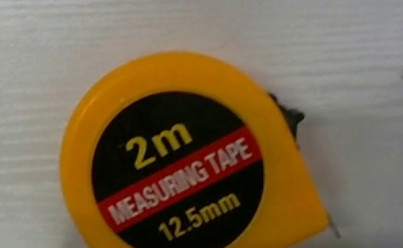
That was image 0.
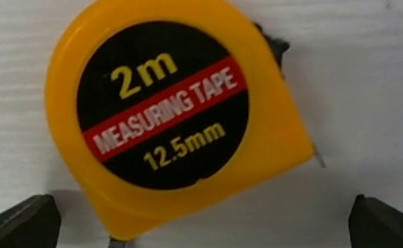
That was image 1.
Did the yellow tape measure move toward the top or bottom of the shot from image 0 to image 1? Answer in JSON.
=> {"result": "top"}
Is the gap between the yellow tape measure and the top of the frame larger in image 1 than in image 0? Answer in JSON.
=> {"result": "no"}
